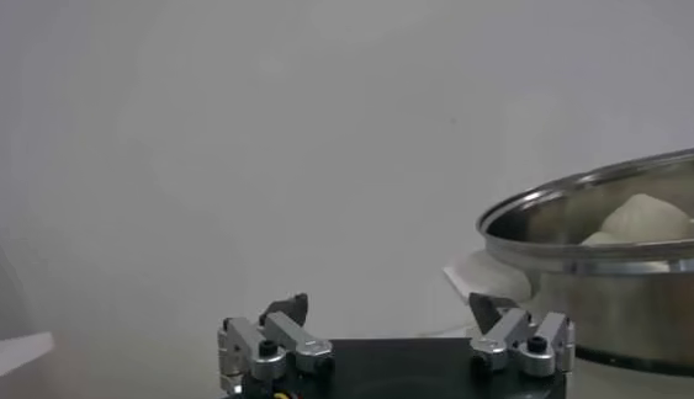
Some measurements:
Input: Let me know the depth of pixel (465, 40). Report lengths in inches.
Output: 23.9 in
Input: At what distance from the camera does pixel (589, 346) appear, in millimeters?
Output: 236 mm
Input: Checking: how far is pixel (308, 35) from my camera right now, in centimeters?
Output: 61.8 cm
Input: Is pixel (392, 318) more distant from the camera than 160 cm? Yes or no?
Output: No
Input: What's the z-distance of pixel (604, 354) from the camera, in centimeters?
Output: 22.8 cm
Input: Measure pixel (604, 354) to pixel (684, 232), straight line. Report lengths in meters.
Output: 0.187 m
